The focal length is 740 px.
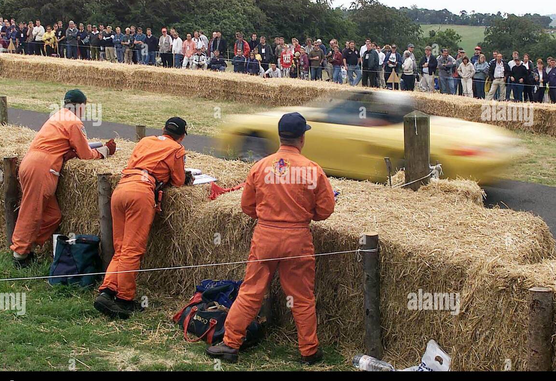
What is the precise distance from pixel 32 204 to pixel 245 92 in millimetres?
14783

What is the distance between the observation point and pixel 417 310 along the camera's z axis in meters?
6.10

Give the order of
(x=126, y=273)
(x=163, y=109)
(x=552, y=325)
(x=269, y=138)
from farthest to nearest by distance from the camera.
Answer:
(x=163, y=109) > (x=269, y=138) > (x=126, y=273) > (x=552, y=325)

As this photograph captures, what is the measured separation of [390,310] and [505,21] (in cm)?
3659

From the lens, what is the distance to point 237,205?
743 cm

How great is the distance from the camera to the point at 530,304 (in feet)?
16.7

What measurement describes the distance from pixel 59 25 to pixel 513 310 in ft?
102

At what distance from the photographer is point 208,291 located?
7.06 m

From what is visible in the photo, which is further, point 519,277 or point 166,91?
point 166,91

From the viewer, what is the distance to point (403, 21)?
4215 cm

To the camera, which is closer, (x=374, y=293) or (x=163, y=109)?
(x=374, y=293)

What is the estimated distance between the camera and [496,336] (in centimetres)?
548

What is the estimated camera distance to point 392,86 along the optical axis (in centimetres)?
2460

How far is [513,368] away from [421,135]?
3.27m

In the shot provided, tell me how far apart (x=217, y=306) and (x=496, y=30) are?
36.5 meters

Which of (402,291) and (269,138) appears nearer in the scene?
(402,291)

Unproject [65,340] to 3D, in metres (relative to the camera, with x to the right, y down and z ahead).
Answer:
(-1.96, 1.38, 6.85)

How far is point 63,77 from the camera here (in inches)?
1045

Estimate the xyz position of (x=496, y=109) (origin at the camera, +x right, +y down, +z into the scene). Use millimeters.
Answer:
(5697, -2101, 19274)

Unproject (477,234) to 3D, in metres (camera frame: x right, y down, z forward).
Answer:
(1.76, 0.39, 6.49)

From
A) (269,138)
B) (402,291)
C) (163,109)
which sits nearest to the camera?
(402,291)

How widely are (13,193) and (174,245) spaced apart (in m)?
2.60

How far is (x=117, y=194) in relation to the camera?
752cm
